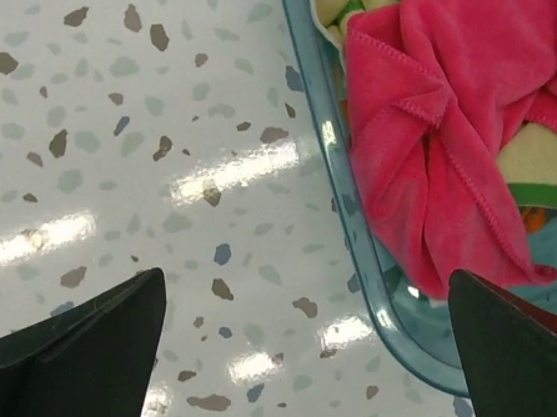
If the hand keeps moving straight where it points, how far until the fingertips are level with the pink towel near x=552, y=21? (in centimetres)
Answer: ~21.0 centimetres
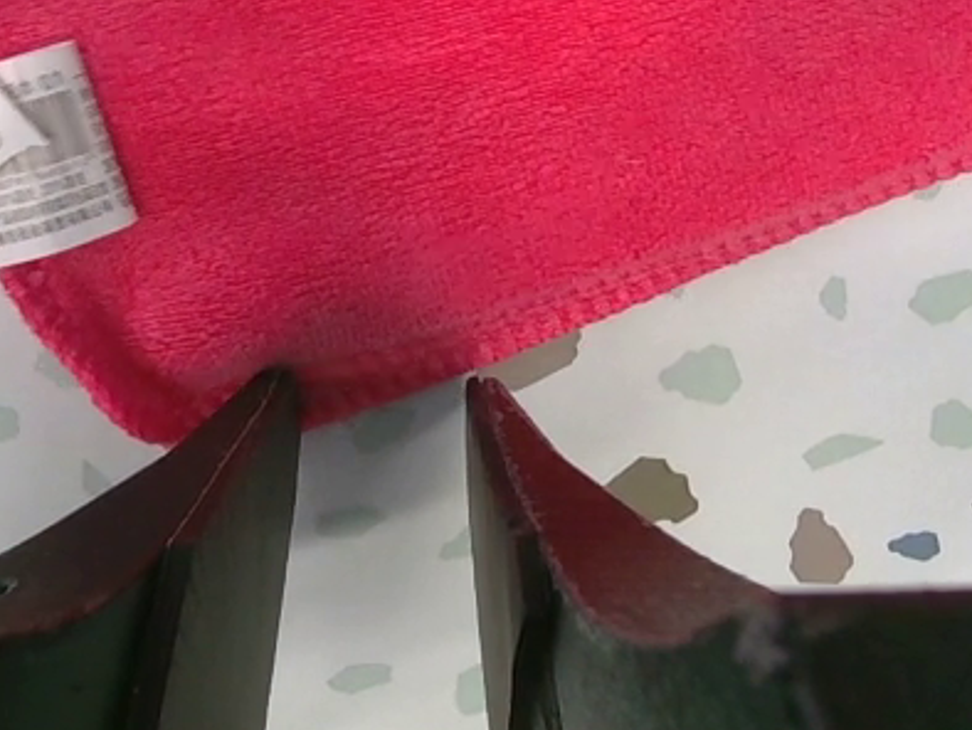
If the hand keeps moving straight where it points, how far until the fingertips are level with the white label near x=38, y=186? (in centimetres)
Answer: ~0.9 centimetres
